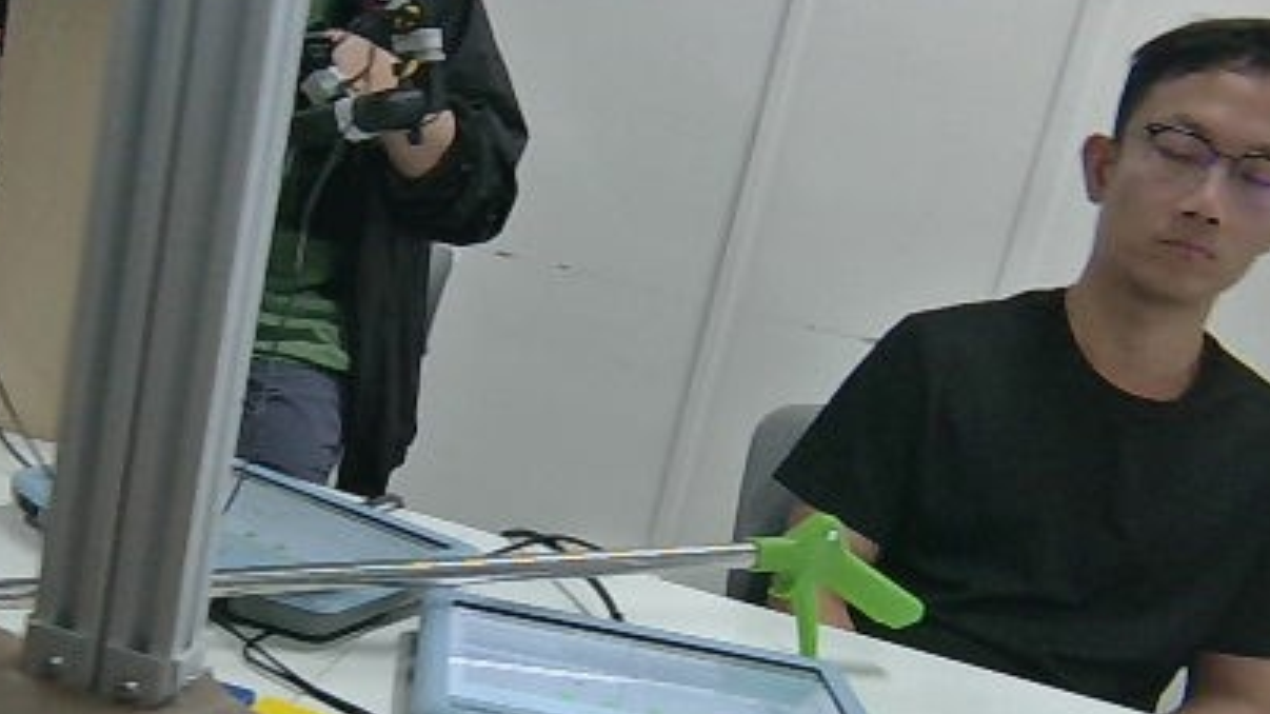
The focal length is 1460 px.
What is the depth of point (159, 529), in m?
0.556
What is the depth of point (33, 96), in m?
1.205
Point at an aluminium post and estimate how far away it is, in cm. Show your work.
Pixel: (162, 229)
Opposite edges: (90, 208), (271, 238)
Apparent size = √((271 - 90)² + (238 - 208)²) = 183 px
Real size ≈ 6.6 cm
Depth = focal length × real size / apparent size = 1460 × 6.6 / 183 = 52.7 cm
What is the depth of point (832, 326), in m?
2.370
